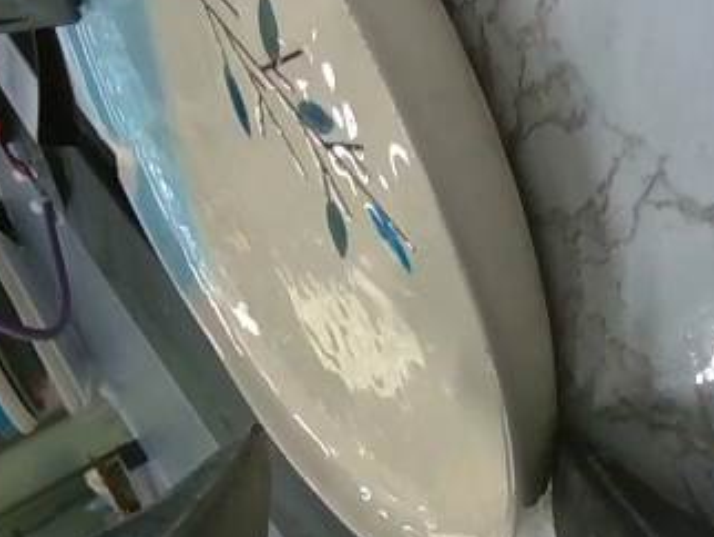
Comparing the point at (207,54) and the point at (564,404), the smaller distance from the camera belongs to the point at (564,404).
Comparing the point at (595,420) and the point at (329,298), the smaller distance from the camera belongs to the point at (595,420).
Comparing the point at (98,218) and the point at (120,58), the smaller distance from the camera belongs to the point at (120,58).
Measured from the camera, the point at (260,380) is 28.0 cm away.
